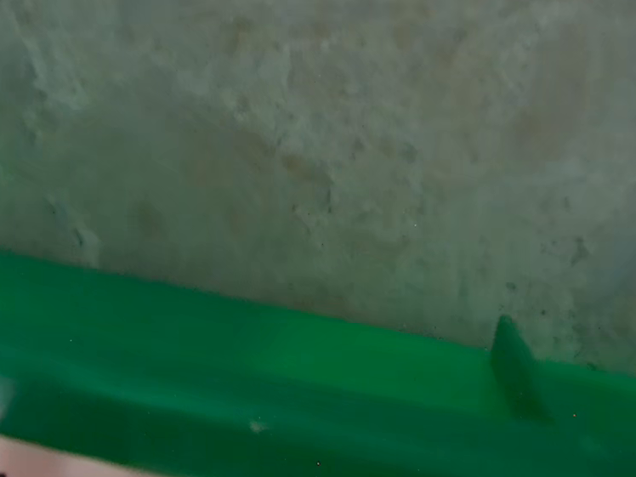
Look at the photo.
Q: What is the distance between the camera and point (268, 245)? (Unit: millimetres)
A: Approximately 116 mm.
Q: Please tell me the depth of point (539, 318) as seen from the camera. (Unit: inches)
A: Approximately 4.7 in.
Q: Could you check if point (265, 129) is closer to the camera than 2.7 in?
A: No.
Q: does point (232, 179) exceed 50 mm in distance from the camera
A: Yes.
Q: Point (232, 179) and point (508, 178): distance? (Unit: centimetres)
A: Approximately 5.2 cm.
